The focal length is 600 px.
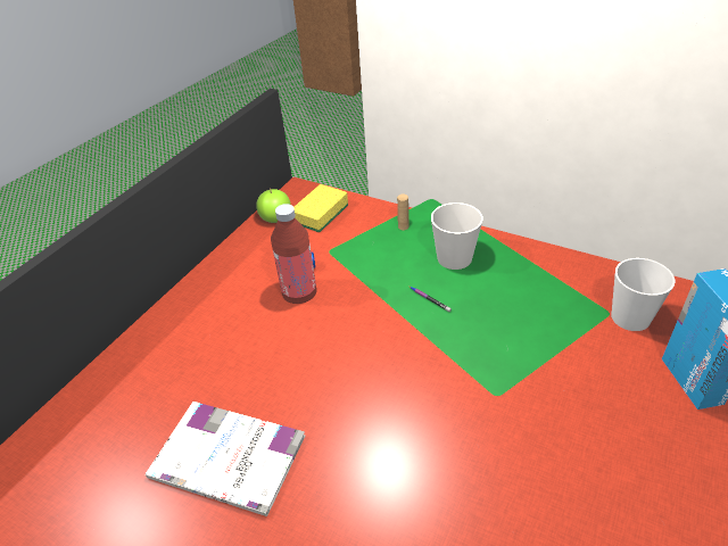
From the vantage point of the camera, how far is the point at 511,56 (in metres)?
1.314

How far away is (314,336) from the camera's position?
99.7 centimetres

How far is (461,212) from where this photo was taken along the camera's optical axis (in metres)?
1.097

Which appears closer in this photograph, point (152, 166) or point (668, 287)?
point (668, 287)

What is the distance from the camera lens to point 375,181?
172.8cm

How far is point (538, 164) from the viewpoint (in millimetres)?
1443

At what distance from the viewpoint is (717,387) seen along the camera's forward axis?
0.818 metres

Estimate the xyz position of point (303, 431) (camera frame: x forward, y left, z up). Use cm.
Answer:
(84.9, 8.6, -22.3)

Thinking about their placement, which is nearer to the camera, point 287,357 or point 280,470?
point 280,470

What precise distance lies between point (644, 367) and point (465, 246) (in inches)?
13.44

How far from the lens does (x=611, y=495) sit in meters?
0.763

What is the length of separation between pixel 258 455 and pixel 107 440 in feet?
0.753

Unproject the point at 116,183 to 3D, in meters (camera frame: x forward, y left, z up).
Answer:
(2.584, 1.058, 0.382)

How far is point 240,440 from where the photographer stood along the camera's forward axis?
84.4 centimetres

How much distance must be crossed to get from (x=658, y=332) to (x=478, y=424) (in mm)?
345

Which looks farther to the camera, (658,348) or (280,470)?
(658,348)

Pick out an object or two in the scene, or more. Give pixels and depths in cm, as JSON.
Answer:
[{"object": "bottle", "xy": [292, 257], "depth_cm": 98.6}, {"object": "cup", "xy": [455, 243], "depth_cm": 104.6}, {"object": "book", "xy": [228, 457], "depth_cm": 82.5}]

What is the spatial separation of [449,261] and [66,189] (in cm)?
208.6
